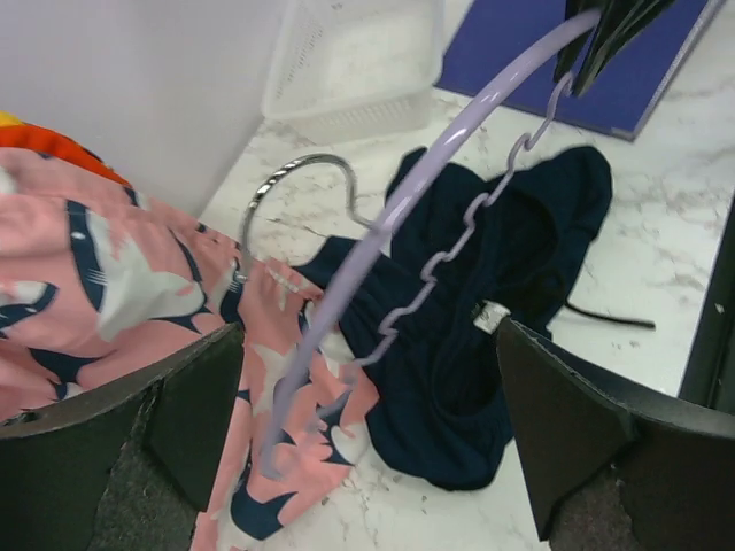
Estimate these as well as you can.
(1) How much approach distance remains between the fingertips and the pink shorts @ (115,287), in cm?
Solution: ~9.8 cm
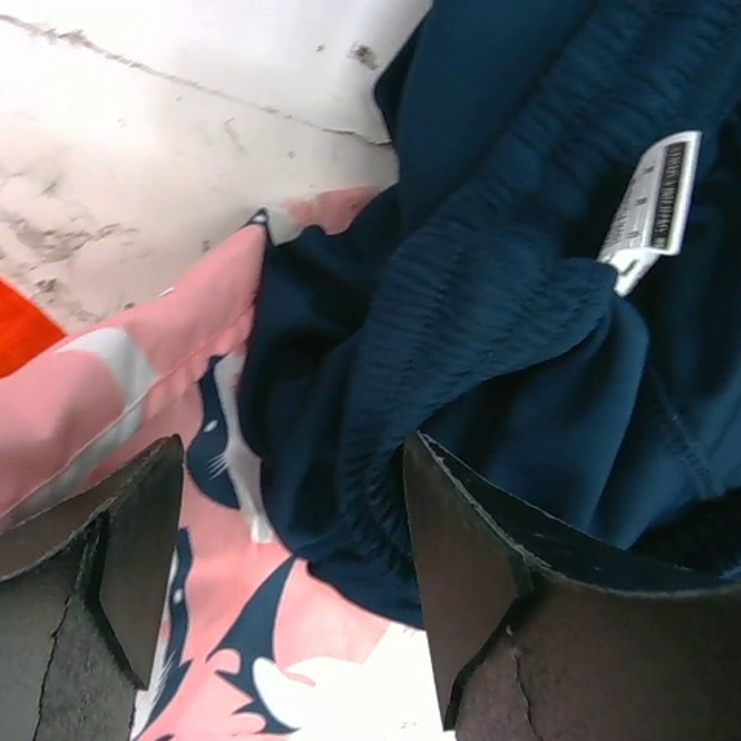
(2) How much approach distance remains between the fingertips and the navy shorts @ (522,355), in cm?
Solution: ~1.4 cm
